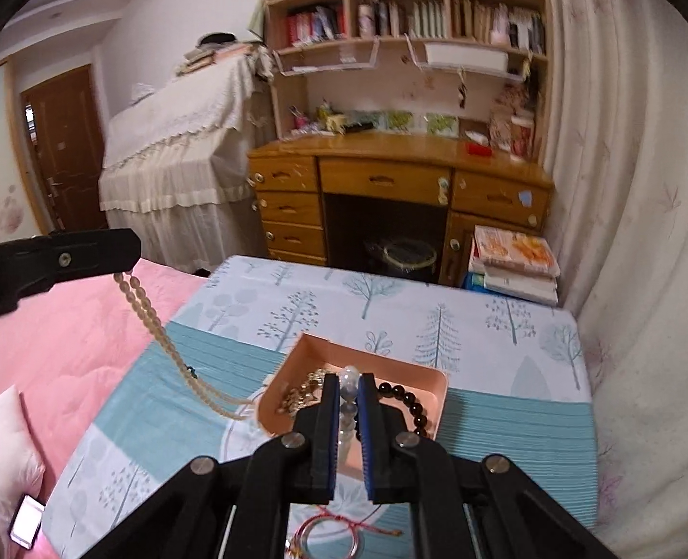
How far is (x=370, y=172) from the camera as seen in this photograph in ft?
3.313

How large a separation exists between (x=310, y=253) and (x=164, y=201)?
2.914 ft

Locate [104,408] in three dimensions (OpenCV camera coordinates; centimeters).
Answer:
(-37.0, 18.6, 30.6)

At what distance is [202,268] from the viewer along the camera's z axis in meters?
1.587

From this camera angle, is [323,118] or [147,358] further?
[323,118]

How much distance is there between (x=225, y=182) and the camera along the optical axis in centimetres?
122.7

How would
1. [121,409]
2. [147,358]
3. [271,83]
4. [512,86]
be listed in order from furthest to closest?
[271,83] > [512,86] > [147,358] > [121,409]

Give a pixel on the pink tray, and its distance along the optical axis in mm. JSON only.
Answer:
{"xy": [424, 381], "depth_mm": 310}

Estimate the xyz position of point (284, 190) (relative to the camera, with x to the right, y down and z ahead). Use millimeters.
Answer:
(-251, -379, 1194)

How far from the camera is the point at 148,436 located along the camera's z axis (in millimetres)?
279

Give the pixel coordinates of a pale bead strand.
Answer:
(348, 381)

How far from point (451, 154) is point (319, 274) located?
2.460 ft

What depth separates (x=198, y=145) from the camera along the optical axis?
117.3cm

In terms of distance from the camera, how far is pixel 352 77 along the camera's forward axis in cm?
126.3

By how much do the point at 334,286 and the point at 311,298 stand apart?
4.4 centimetres

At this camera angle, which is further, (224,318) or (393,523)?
(224,318)

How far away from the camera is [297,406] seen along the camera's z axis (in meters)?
0.306

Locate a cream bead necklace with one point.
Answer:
[164,339]

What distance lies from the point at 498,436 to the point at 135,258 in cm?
35.6

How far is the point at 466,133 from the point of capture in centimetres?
121.7
